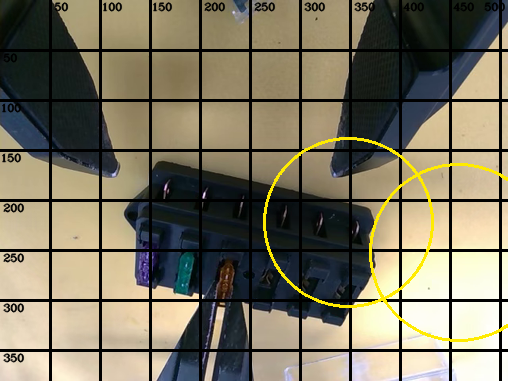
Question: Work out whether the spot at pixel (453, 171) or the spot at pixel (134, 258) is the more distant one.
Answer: the spot at pixel (134, 258)

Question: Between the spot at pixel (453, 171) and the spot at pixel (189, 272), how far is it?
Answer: 4.3 in

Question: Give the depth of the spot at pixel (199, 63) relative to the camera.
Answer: 4.2 in

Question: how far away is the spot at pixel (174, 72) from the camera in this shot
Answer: 4.2 in

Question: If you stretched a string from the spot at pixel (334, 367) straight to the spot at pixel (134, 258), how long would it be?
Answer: 5.1 in

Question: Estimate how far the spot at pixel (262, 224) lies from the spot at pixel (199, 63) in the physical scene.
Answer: 2.4 in

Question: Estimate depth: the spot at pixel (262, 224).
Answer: 4.6 in

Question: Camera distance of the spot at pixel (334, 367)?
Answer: 7.2 in

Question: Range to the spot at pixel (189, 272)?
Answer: 4.5 in

